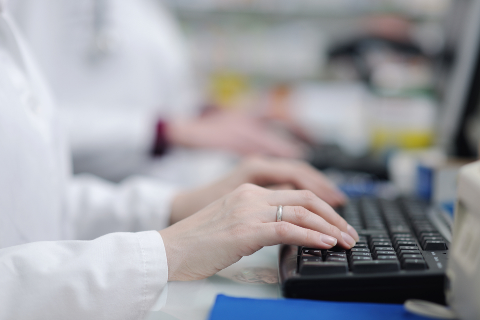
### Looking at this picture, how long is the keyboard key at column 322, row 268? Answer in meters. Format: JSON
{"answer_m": 0.042}

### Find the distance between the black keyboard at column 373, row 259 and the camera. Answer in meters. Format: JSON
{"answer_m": 0.503}

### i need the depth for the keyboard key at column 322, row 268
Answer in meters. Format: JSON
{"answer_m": 0.488}

